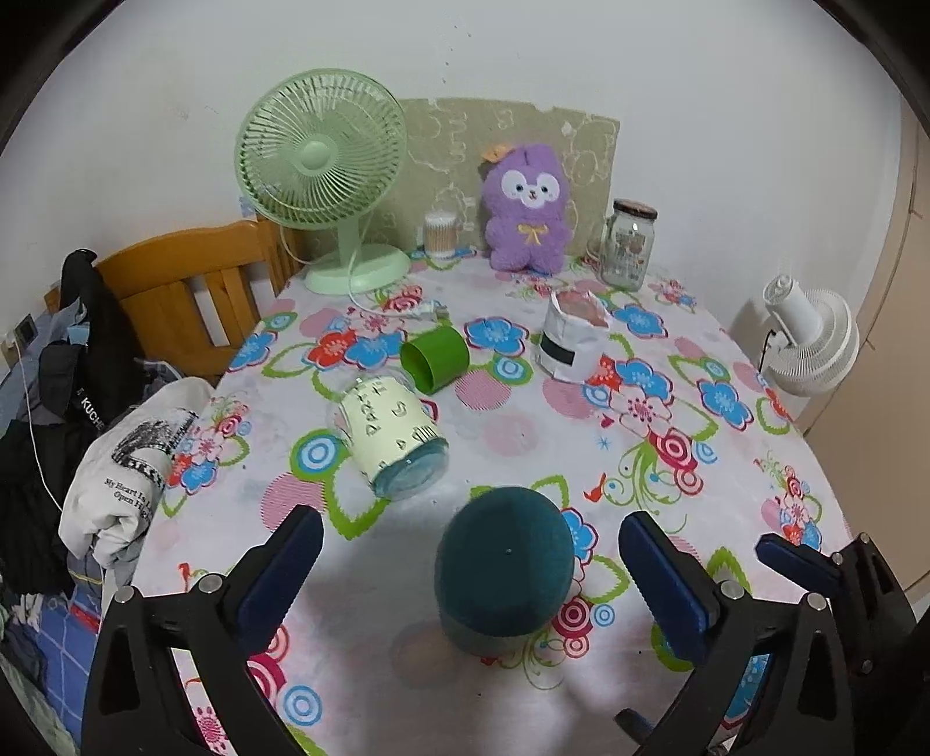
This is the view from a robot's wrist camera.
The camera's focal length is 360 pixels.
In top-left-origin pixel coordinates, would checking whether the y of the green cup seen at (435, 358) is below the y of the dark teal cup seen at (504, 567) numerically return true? Yes.
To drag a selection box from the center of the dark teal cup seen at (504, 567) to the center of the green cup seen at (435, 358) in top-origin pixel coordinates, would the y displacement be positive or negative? Negative.
